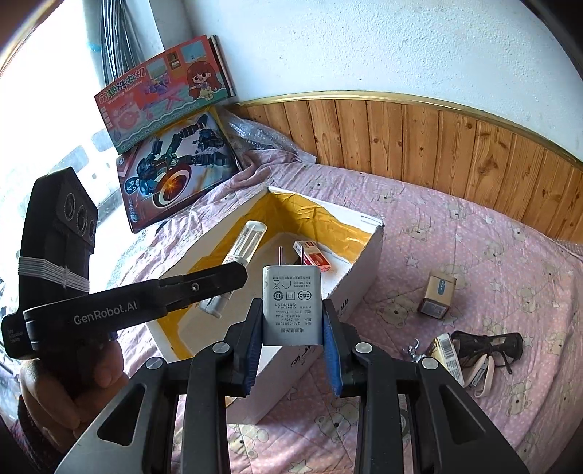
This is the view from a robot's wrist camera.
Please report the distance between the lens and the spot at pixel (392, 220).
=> 0.441 m.
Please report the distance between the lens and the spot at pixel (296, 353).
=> 0.214 m.
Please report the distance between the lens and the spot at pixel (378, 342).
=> 0.282 m.
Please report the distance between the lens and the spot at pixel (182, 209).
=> 0.651 m.
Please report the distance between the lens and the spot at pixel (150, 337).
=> 0.360 m.
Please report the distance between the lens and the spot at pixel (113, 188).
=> 3.450 m.
